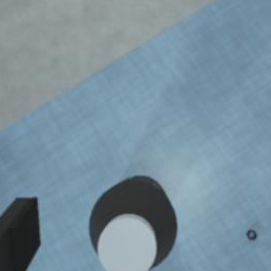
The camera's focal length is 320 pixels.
Of the bottle at [130, 232] and the nut at [254, 236], which has the smaller depth?
the bottle
Not the pixel distance, the real one: how far is pixel [243, 42] from the nut at [254, 236]?
about 22.2 cm
For this image, determine the depth of pixel [172, 138].
about 36.5 cm
